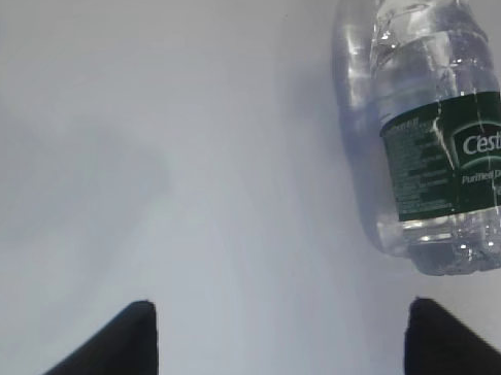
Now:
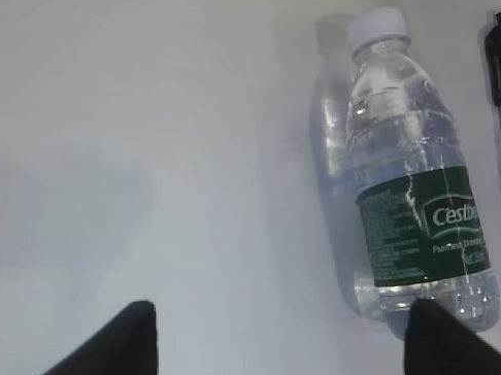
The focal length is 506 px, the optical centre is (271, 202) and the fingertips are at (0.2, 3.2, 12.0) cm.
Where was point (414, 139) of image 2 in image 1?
[445, 62]
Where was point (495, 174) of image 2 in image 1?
out of view
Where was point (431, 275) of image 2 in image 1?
[458, 207]
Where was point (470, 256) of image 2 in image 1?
out of view
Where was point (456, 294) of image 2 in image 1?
[484, 226]
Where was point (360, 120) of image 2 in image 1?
[385, 45]
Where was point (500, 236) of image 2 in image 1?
out of view
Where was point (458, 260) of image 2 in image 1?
[488, 190]
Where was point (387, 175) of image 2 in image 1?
[413, 103]
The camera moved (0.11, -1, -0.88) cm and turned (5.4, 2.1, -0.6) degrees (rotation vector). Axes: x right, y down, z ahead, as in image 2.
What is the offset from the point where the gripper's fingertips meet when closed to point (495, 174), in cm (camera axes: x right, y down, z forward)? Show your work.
Same point in image 1: out of view, so can't triangulate
Depth: about 31.3 cm
Right of the camera: about 13.7 cm
Down from the camera: about -1.7 cm
From the fingertips = (right, down, depth) - fingertips = (13.7, -1.7, 31.3) - (0.2, 3.2, 12.0) = (13.5, -4.9, 19.3) cm
Between the fingers? no
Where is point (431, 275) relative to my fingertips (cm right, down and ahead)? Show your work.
Same point in image 1: (458, 207)
Lens distortion: small
Without the rotation = (458, 207) rotated by (-5.4, -2.1, 0.6) degrees = (438, 256)
Parallax in y = 256 - 275 = -19 px
Pixels from centre = 256 - 202 = 54 px
Depth = (focal length * move down - pixels from centre * move ahead) / parallax = (506 * (-1) - 54 * (-0.88)) / (-19) = (-506 - (-47.52)) / (-19) = -458.48 / (-19) = 24.1 cm
Right of the camera = (x - centre x) * depth / focal length = (431 - 271) * 24.1 / 506 = 7.6 cm
Down from the camera = (y - centre y) * depth / focal length = (275 - 202) * 24.1 / 506 = 3.5 cm
From the fingertips = (right, down, depth) - fingertips = (7.6, 3.5, 24.1) - (0.2, 3.2, 12.0) = (7.4, 0.3, 12.1) cm
Between the fingers? no
